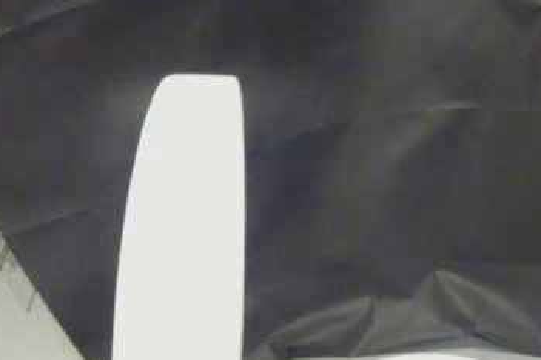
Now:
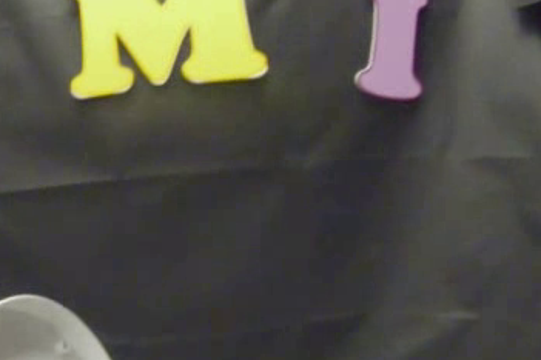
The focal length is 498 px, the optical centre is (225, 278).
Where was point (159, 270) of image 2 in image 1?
[93, 117]
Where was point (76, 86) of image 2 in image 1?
out of view
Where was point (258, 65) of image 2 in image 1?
out of view
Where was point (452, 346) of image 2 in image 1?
[448, 148]
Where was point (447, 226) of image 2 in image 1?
[413, 16]
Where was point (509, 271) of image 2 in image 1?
[494, 58]
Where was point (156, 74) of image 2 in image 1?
out of view
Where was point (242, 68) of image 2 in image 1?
out of view
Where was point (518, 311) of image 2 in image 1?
[514, 101]
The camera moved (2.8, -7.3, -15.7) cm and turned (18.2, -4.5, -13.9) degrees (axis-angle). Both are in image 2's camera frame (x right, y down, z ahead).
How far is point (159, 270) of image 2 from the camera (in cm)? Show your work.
Match in image 1: (93, 117)
Lens distortion: too large to triangulate
Depth ≈ 106.1 cm
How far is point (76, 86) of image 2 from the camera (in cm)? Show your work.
Match in image 1: out of view, so can't triangulate
Depth ≈ 90.3 cm
